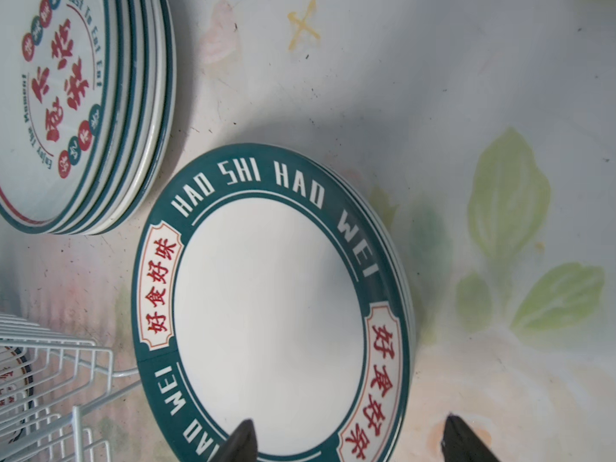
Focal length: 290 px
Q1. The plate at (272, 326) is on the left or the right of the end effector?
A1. left

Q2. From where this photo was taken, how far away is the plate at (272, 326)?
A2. 168 millimeters

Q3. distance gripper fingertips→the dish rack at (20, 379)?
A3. 446 millimeters

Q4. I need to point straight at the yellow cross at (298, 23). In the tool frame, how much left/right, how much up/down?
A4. 25 millimeters left and 129 millimeters up

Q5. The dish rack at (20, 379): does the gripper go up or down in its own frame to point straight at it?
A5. down

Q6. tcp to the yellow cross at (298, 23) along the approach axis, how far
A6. 144 millimeters

